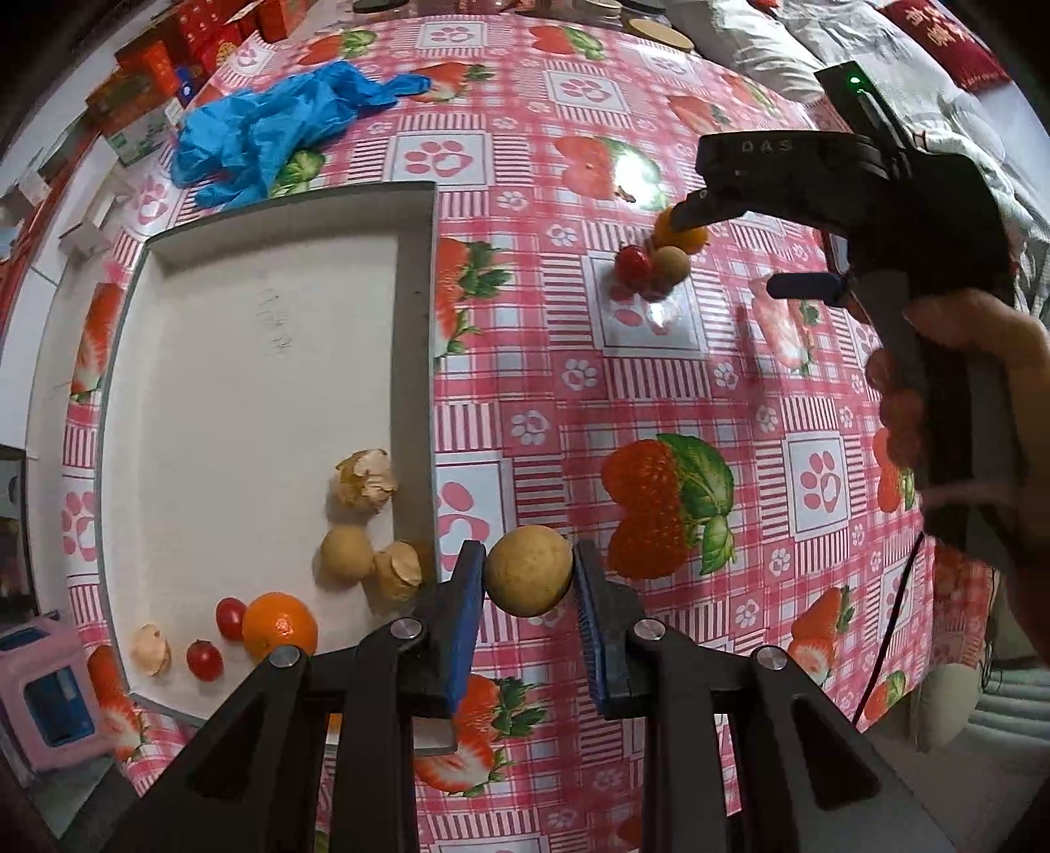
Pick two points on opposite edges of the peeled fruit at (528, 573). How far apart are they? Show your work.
Actual size ≈ 2.6 cm
Edge pixels: (528, 525), (528, 617)
Size in pixels = 617 - 525 = 92 px
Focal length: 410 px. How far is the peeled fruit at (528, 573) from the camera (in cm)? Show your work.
Distance from the camera = focal length * actual size / size in pixels = 410 * 2.6 / 92 = 11.6 cm
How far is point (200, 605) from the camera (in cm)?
16.0
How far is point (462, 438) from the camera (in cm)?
20.2
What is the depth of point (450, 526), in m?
0.195
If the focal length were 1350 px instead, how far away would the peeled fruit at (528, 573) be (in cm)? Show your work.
Distance from the camera = focal length * actual size / size in pixels = 1350 * 2.6 / 92 = 38.2 cm
